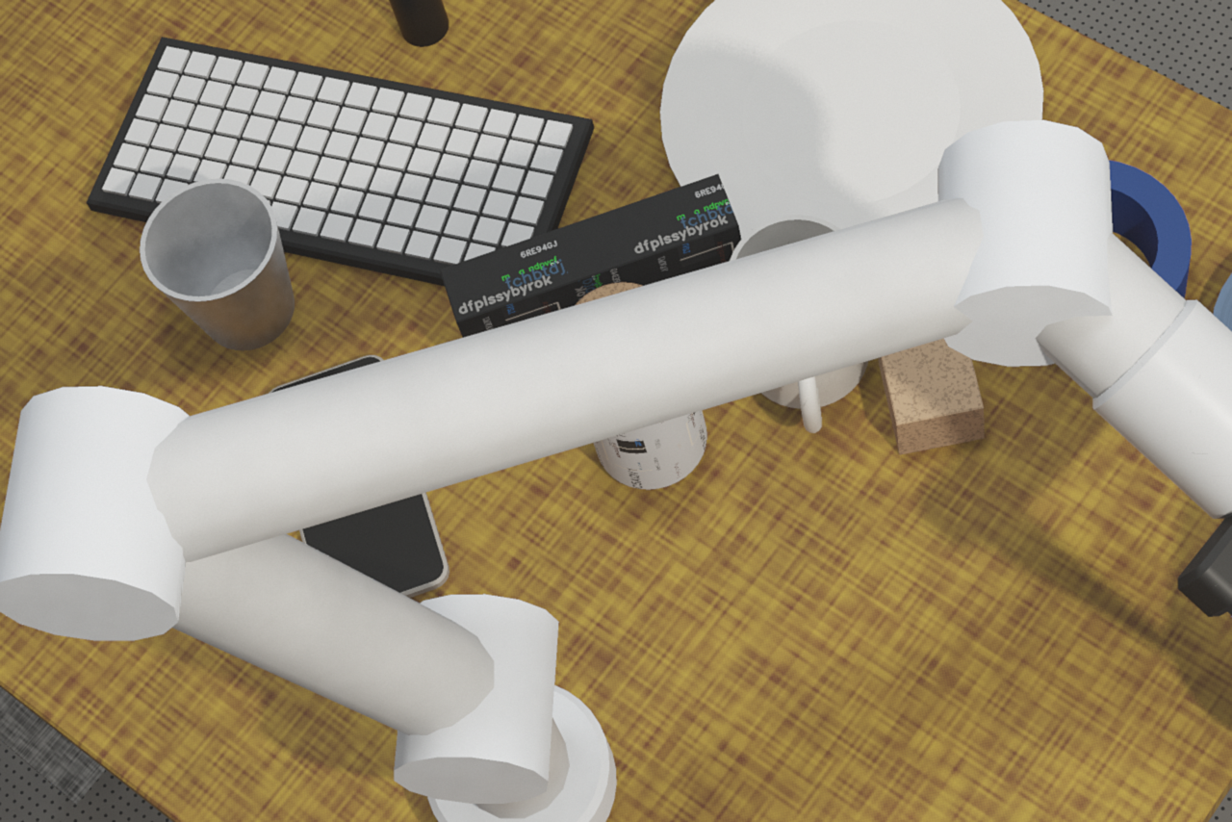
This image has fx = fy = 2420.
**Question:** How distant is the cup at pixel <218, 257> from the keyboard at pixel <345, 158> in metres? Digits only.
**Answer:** 0.10

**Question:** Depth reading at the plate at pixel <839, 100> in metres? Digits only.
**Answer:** 1.50

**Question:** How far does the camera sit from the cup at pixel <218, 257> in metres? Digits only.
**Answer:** 1.50

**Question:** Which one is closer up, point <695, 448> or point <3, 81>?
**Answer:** point <695, 448>

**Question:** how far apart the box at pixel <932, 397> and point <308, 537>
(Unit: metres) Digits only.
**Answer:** 0.37

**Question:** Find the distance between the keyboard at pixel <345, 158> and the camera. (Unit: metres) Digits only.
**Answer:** 1.52

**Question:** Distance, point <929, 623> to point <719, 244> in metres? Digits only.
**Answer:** 0.25

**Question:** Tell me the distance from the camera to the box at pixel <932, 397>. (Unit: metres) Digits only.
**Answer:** 1.36

